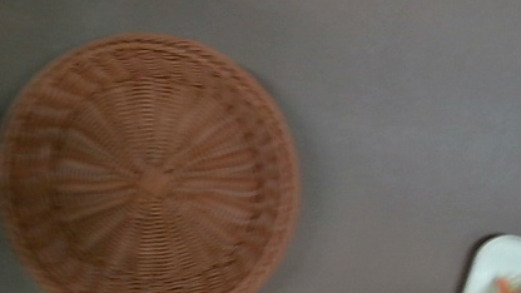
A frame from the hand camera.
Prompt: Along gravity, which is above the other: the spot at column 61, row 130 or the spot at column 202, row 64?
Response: the spot at column 202, row 64

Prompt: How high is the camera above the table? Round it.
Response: 52 centimeters

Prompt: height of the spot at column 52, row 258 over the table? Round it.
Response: 3 centimeters

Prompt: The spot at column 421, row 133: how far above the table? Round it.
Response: 0 centimeters

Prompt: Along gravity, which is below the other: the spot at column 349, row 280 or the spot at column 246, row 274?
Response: the spot at column 349, row 280

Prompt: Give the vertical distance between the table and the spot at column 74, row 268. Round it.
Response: 3 centimeters

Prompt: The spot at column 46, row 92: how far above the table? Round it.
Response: 4 centimeters

